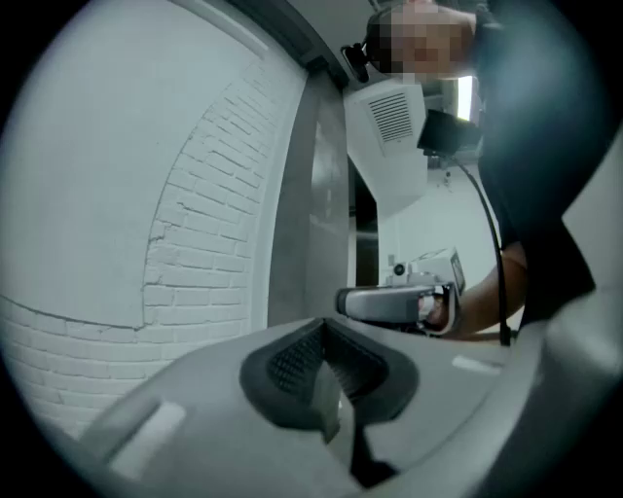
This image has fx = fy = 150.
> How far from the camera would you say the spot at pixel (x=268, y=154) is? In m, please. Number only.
0.66
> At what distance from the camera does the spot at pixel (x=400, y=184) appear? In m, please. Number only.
2.30
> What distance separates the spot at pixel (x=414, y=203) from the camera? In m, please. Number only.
2.65
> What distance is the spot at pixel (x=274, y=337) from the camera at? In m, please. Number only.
0.07
